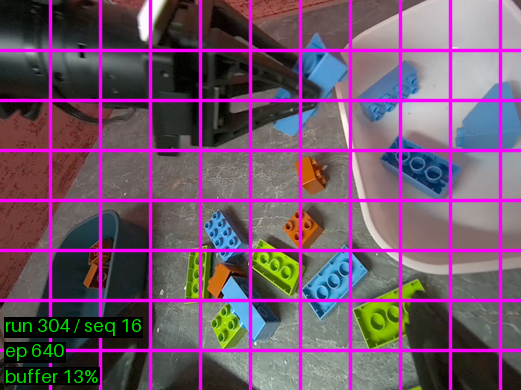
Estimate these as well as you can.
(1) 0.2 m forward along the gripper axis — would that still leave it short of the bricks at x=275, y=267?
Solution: No
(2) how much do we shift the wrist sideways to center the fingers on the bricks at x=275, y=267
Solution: Right by 0.002 m
